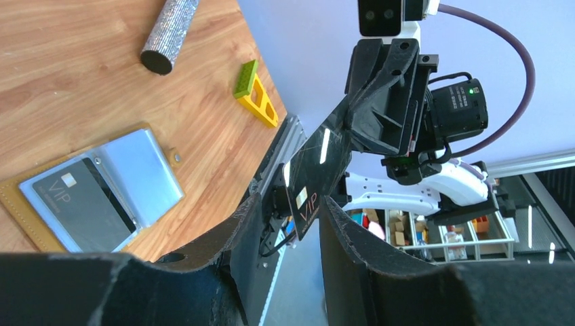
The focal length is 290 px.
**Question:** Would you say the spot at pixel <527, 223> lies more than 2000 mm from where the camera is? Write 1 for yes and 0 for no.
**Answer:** 1

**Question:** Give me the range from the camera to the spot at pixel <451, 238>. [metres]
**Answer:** 4.353 m

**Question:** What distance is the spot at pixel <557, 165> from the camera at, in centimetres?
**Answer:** 72.8 cm

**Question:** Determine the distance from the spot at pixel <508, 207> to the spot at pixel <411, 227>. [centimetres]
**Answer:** 134.7 cm

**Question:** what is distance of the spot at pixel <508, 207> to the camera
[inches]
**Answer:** 161.4 in

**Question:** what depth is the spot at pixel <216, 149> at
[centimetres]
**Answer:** 46.3 cm

